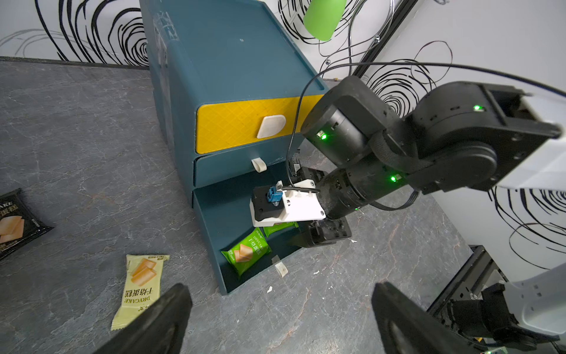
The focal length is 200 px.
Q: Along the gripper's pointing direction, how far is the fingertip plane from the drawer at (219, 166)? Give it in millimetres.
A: ~185 millimetres
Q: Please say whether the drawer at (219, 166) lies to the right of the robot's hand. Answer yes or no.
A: no
